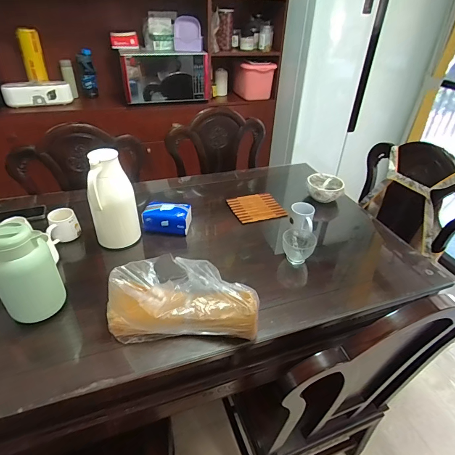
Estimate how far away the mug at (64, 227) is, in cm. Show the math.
Opposite edges: (59, 208), (69, 242)
True size ≈ 11.8 cm
Size in pixels = √((69 − 59)² + (242 − 208)²) = 35 px
Focal length ≈ 320 px
Distance = focal length × true size / size in pixels = 320 × 11.8 / 35 = 107.9 cm
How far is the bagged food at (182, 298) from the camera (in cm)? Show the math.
Opposite edges: (107, 303), (259, 299)
True size ≈ 38.7 cm
Size in pixels = √((259 − 107)² + (303 − 299)²) = 152 px
Distance = focal length × true size / size in pixels = 320 × 38.7 / 152 = 81.5 cm
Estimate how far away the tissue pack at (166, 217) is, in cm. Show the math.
Opposite edges: (141, 216), (191, 220)
True size ≈ 18.2 cm
Size in pixels = √((191 − 141)² + (220 − 216)²) = 50 px
Distance = focal length × true size / size in pixels = 320 × 18.2 / 50 = 116.5 cm
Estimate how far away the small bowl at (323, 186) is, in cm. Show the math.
Opposite edges: (306, 187), (344, 187)
True size ≈ 16.5 cm
Size in pixels = 344 − 306 = 38 px
Distance = focal length × true size / size in pixels = 320 × 16.5 / 38 = 138.9 cm
